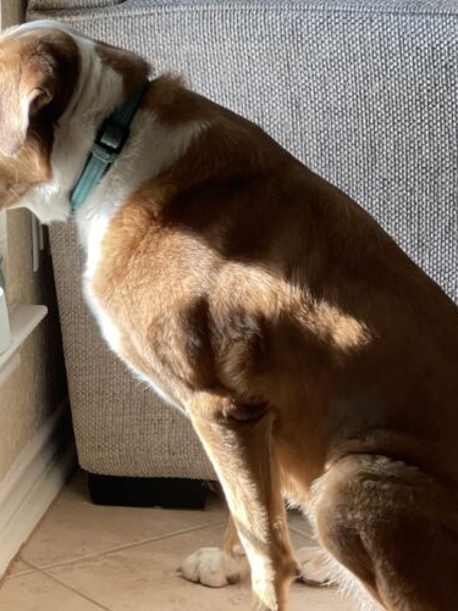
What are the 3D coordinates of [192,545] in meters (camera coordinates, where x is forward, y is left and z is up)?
(2.49, 0.06, -0.39)

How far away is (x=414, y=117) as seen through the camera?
2.38m

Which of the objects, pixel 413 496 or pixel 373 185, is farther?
pixel 373 185

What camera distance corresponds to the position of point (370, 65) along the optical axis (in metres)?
2.37

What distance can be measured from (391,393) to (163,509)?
0.73 m

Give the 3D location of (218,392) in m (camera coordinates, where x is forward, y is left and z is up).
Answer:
(2.05, 0.01, -0.12)

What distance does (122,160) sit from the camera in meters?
2.07

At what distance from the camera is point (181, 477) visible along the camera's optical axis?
262cm

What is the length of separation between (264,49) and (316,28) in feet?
0.28

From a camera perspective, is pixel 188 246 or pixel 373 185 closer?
pixel 188 246

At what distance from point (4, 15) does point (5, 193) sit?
42 centimetres

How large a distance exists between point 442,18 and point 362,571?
2.85ft

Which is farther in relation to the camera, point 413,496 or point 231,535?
point 231,535

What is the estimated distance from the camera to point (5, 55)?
2009 mm

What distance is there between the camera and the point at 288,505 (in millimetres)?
2525

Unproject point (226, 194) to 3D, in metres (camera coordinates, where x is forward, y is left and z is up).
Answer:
(2.07, 0.00, 0.15)

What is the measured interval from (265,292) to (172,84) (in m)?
0.32

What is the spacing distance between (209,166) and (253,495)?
446mm

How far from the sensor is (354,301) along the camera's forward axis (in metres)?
2.05

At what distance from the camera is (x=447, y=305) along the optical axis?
2.11 meters

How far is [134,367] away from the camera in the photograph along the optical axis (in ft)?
7.10
